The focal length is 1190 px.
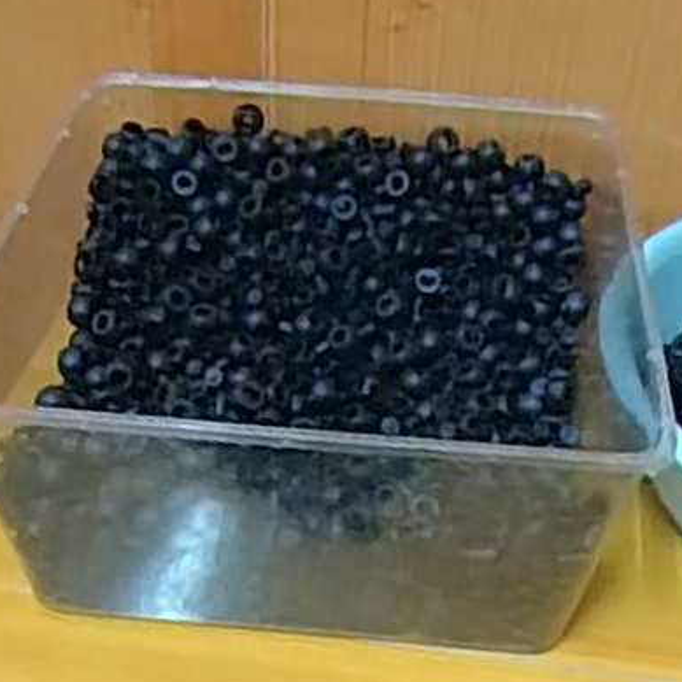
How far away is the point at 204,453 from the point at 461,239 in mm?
208

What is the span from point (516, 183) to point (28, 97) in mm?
278

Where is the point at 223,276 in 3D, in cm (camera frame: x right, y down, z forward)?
(-6.0, -3.3, 62.1)

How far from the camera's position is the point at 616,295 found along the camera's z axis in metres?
0.585

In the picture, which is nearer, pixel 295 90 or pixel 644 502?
pixel 644 502

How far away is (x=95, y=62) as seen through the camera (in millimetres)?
674

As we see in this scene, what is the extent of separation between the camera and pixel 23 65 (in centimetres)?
68.1

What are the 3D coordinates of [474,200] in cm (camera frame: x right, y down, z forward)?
(7.1, -7.4, 64.8)

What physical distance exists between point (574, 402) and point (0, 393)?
324mm

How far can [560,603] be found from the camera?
512mm

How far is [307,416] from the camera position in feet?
1.935

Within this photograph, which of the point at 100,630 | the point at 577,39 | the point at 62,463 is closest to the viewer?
the point at 62,463

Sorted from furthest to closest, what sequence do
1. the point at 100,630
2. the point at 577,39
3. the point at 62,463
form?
1. the point at 577,39
2. the point at 100,630
3. the point at 62,463

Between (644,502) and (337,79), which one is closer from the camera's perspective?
(644,502)

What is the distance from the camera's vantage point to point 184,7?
0.656 metres

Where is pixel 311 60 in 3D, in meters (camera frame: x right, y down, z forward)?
(-0.016, -0.152, 0.668)

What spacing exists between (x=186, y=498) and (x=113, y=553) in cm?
4.3

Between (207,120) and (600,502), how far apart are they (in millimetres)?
319

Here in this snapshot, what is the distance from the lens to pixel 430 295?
0.632m

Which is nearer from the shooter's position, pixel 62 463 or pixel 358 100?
pixel 62 463

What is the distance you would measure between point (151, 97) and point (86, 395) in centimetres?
18.3

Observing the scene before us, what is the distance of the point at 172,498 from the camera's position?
0.499 meters

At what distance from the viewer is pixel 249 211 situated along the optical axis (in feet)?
2.075
